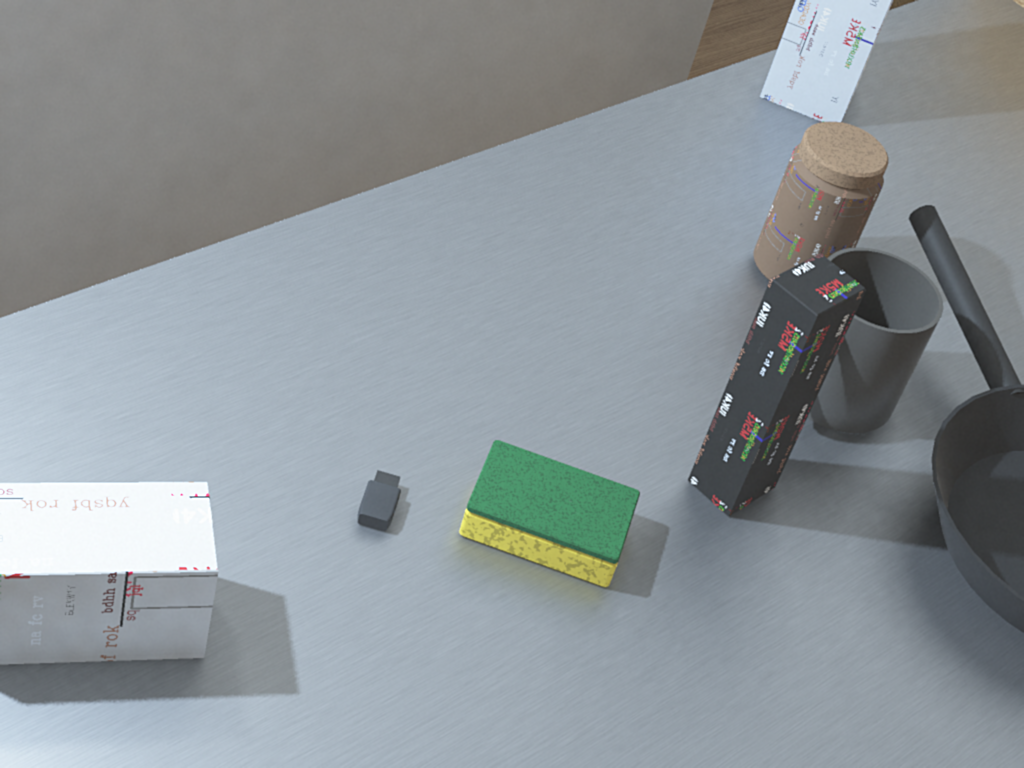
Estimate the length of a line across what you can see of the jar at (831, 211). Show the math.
Actual span: about 6.8 cm
Edges: (778, 190), (865, 224)
Apparent span = sqrt((865 - 778)^2 + (224 - 190)^2) = 93 px
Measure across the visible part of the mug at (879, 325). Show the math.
Actual span: about 12.8 cm
Edges: (866, 431), (889, 253)
Apparent span = sqrt((889 - 866)^2 + (431 - 253)^2) = 179 px
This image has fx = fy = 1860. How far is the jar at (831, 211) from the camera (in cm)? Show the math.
Depth = focal length * actual span / apparent span = 1860 * 6.8 / 93 = 136.0 cm
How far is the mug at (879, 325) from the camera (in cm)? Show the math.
Depth = focal length * actual span / apparent span = 1860 * 12.8 / 179 = 133.0 cm
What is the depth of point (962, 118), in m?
1.654
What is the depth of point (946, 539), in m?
1.246
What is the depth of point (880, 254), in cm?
131.5
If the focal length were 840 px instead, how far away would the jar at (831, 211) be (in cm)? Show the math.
Depth = focal length * actual span / apparent span = 840 * 6.8 / 93 = 61.4 cm
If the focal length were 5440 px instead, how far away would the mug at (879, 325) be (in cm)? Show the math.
Depth = focal length * actual span / apparent span = 5440 * 12.8 / 179 = 389.0 cm
